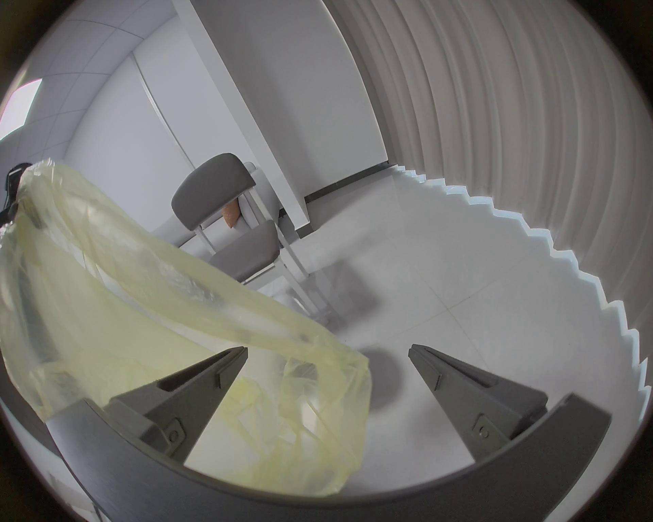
| the spot at pixel <376, 147> distance from the spot at pixel <467, 328> (cm) | 200 |
| deeper object, the spot at pixel <188, 158> vs the spot at pixel <467, 328> | spot at pixel <188, 158> |
| dist the spot at pixel <450, 232> to the spot at pixel <434, 332> (cm) | 59 |
| closest to lens, the spot at pixel <405, 171> or the spot at pixel <450, 232> | spot at pixel <450, 232> |
| closer: the spot at pixel <376, 147> or the spot at pixel <434, 332> | spot at pixel <434, 332> |
